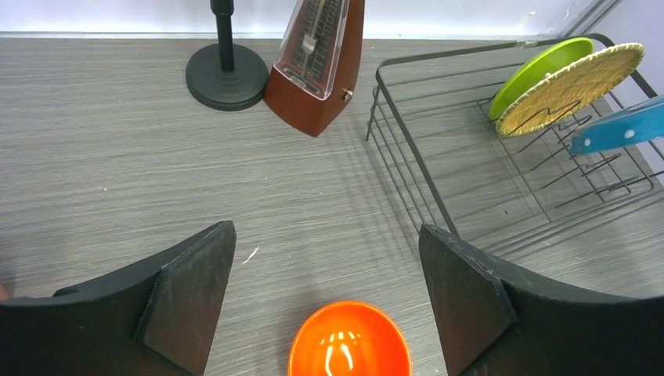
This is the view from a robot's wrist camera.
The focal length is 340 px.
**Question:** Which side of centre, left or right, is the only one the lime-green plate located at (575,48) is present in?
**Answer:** Right

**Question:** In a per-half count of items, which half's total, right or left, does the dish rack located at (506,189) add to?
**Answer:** Right

